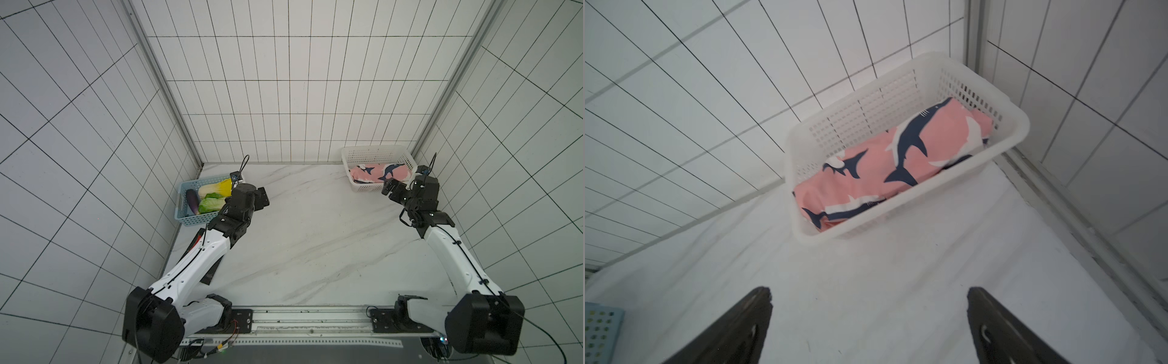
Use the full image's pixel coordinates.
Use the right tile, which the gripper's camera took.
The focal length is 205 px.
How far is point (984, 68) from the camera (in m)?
0.421
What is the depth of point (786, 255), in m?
0.410
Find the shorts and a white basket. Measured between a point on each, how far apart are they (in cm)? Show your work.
Shorts: pixel (888, 158), depth ≈ 32.6 cm
White basket: pixel (869, 106), depth ≈ 45.1 cm
Offset in the image plane ≈ 12.3 cm
Depth offset = 45.1 − 32.6 = 12.5 cm
Total distance = √(offset in the image plane² + depth offset²) = √(12.3² + 12.5²) = 17.5 cm
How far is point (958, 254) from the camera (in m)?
0.305
